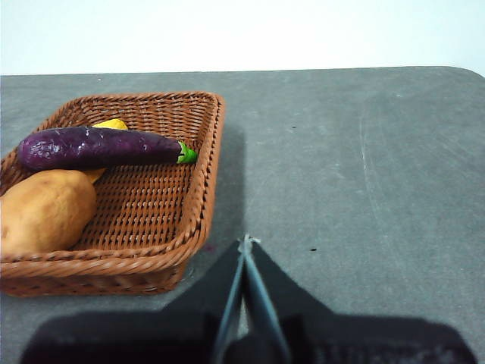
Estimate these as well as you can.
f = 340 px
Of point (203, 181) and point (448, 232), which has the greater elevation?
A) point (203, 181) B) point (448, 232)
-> A
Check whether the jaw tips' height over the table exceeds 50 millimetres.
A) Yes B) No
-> A
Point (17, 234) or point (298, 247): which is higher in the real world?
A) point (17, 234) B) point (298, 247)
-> A
